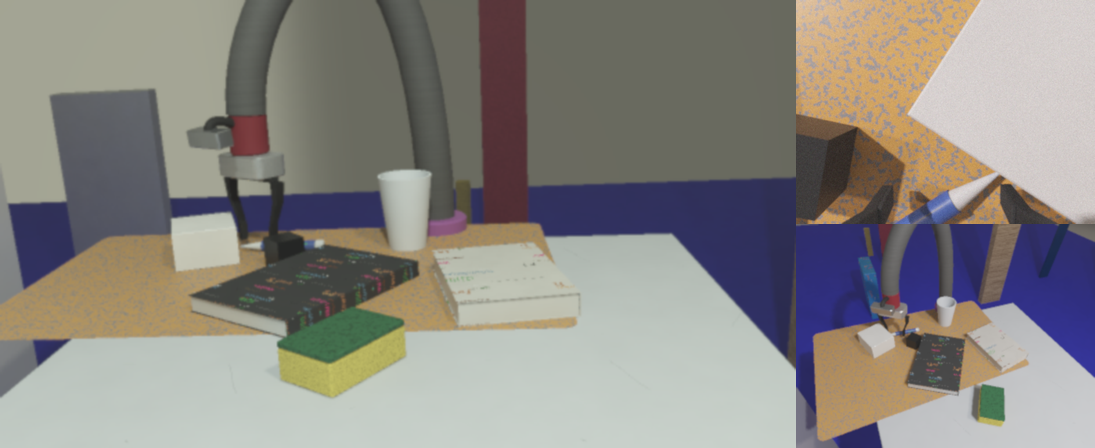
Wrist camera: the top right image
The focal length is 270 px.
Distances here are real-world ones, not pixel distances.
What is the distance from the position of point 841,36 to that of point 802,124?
0.056 metres

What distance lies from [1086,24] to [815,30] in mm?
144

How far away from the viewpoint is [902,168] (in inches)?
6.56

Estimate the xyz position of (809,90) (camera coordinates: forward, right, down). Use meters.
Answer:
(0.162, -0.083, -0.013)

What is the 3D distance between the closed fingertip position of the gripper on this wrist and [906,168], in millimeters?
32

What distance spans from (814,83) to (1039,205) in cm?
15.9

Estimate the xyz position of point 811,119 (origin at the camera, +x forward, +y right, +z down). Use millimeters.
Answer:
(158, -80, 4)

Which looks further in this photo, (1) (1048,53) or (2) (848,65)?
(2) (848,65)

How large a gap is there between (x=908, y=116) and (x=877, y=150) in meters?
0.029

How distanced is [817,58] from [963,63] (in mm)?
100

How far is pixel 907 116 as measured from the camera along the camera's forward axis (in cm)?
16.3

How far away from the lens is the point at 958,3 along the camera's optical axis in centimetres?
15.6

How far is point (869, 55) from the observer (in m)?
0.160

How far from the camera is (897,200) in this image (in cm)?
16.9

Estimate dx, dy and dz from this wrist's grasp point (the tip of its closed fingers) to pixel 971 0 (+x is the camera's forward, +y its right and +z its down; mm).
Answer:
(6, 15, -112)

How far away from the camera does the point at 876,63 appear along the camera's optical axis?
160 mm

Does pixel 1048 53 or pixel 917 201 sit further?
pixel 917 201

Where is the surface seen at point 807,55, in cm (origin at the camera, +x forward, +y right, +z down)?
(16.0, -8.3, -3.4)

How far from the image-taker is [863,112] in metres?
0.163

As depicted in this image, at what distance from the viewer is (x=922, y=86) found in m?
0.161

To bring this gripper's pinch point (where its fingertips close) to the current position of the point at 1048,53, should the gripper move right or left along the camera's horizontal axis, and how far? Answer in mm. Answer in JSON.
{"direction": "right", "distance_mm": 41}

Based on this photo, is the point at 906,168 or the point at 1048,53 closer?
the point at 1048,53

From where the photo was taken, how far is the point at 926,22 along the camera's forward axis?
0.158 meters
